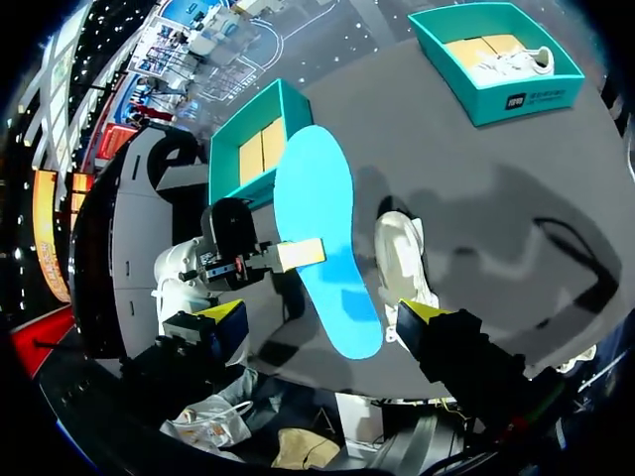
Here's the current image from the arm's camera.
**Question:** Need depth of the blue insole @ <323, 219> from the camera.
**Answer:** Approximately 7.6 inches

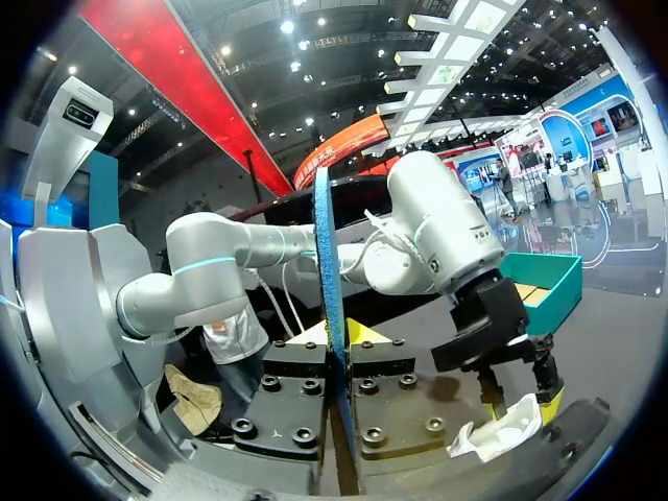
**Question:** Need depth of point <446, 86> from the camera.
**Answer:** Approximately 206.9 inches

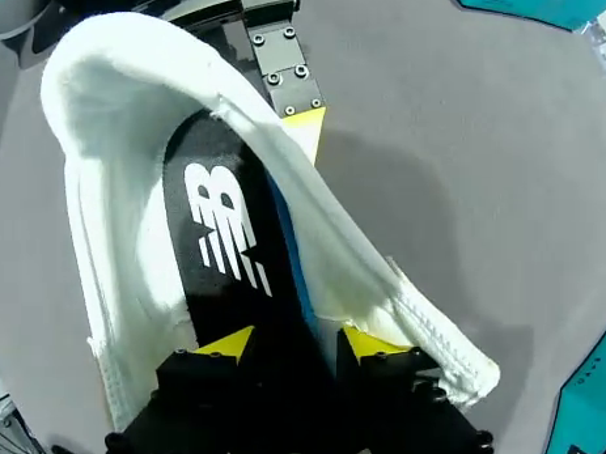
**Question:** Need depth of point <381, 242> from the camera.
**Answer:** Approximately 6.2 inches

